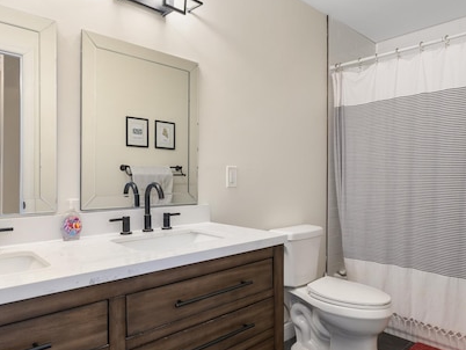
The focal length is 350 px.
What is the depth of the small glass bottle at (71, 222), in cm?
144.8
